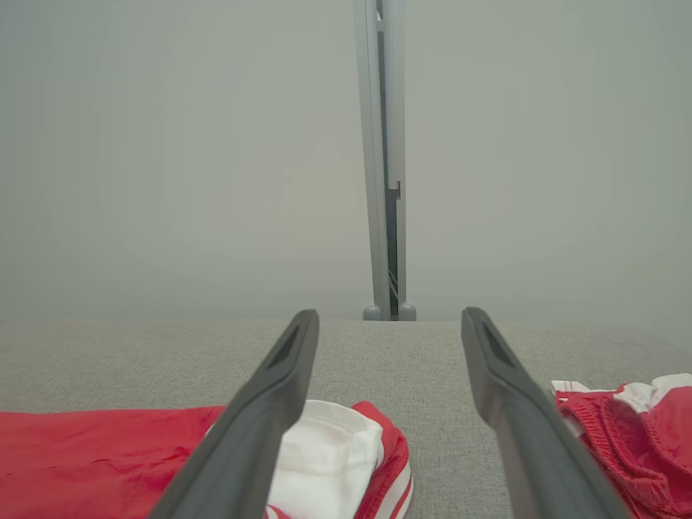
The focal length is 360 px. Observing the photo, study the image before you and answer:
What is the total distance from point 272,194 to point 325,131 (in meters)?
0.158

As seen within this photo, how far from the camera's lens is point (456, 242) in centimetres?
70.0

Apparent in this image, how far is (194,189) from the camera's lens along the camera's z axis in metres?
0.744

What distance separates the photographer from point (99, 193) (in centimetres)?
77.8

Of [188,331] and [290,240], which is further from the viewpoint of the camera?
[290,240]

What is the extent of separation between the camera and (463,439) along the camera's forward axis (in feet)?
0.875

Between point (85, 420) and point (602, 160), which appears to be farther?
point (602, 160)

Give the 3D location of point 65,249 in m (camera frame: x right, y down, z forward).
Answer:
(-0.613, -0.020, 0.839)

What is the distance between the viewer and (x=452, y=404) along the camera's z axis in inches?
12.04

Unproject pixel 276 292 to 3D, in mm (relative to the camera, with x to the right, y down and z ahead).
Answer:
(-152, 73, 801)

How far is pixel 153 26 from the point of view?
648mm

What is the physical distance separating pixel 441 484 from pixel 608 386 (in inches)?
8.15

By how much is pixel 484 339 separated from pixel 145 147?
79.5 cm

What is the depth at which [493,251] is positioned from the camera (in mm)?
693

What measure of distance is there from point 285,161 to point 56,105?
0.436 meters

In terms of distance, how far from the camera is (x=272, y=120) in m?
0.675

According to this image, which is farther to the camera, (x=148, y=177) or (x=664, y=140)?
(x=148, y=177)
